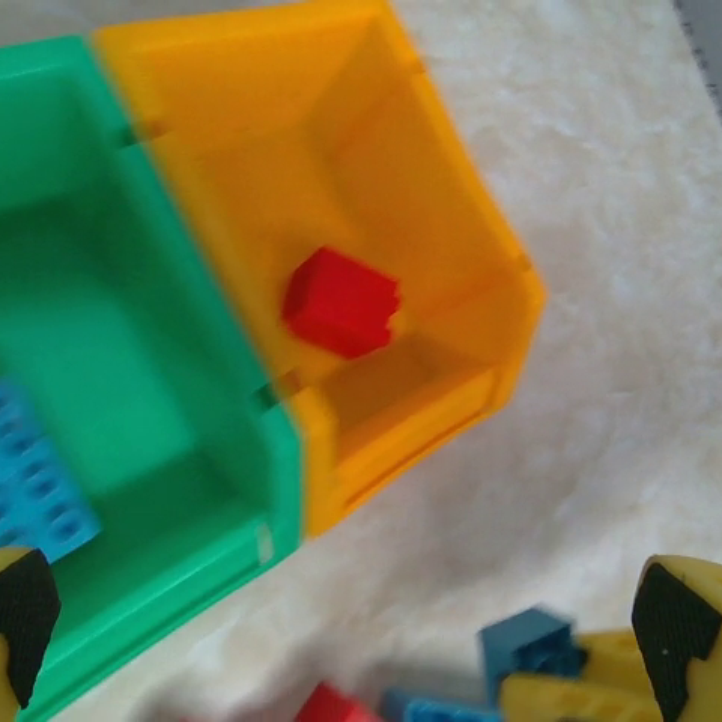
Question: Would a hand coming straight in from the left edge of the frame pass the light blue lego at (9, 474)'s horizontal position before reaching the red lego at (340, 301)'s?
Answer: yes

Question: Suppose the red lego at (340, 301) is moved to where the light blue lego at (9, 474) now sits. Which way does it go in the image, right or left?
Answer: left

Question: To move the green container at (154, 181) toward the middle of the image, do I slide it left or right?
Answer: right

